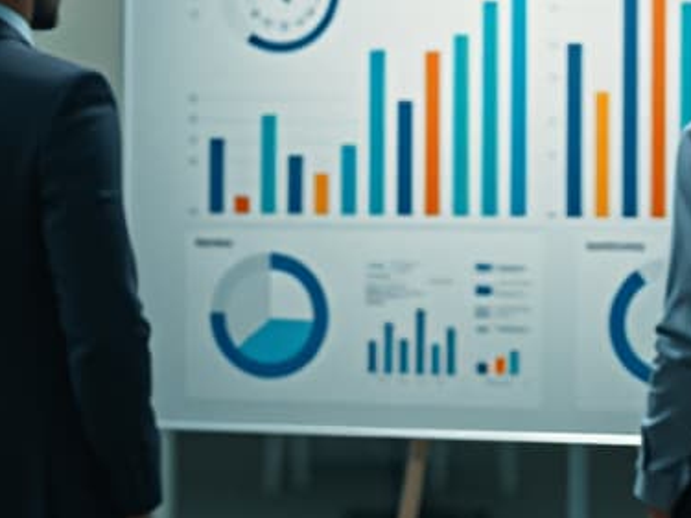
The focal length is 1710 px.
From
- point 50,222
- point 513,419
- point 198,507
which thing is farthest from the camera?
point 198,507

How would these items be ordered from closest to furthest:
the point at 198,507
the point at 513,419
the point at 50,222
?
the point at 50,222 < the point at 513,419 < the point at 198,507

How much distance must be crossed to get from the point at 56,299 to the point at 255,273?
1239 mm

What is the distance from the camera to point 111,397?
2134 millimetres

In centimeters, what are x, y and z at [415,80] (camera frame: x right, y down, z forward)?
(14, -35, 331)

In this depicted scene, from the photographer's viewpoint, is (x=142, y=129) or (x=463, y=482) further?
(x=463, y=482)

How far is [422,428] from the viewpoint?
3353 millimetres

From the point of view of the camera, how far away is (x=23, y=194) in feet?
6.95

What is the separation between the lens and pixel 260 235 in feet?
11.0

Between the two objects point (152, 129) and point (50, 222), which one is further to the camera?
point (152, 129)

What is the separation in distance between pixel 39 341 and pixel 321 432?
1.33m

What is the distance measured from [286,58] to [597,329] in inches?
31.8

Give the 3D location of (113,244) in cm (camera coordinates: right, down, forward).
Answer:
(-29, -2, 212)

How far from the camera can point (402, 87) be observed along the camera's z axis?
131 inches

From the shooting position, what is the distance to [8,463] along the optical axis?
2156 millimetres

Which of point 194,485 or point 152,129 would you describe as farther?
point 194,485

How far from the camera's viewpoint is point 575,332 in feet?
10.8

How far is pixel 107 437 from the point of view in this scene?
2156 millimetres

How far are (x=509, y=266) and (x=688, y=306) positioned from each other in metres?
0.98

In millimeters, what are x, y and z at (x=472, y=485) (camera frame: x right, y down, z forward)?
(511, 907, 6887)

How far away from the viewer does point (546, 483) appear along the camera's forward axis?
23.1ft

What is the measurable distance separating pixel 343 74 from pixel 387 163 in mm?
195

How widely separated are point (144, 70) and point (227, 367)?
613 mm
